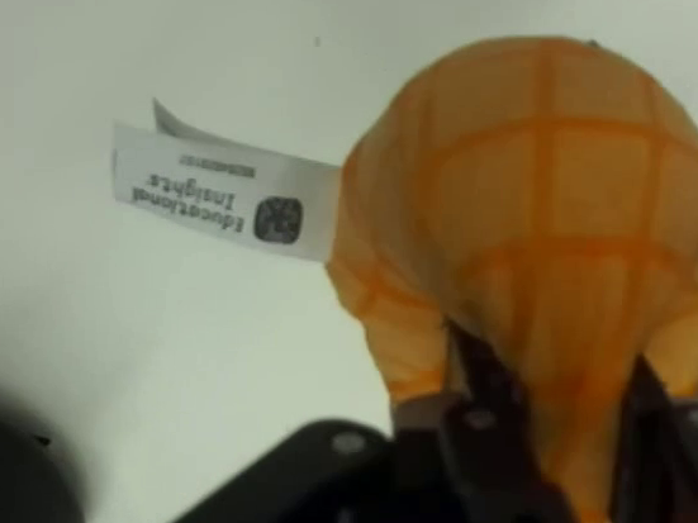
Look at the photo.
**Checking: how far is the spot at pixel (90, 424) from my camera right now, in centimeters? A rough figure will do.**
40 cm

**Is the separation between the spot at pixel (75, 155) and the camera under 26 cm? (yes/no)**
no

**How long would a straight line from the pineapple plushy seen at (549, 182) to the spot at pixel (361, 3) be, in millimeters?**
172 mm

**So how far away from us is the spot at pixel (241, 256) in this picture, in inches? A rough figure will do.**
14 in

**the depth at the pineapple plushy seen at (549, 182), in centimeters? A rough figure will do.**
15 cm

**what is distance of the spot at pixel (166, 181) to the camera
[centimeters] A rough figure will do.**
34 cm

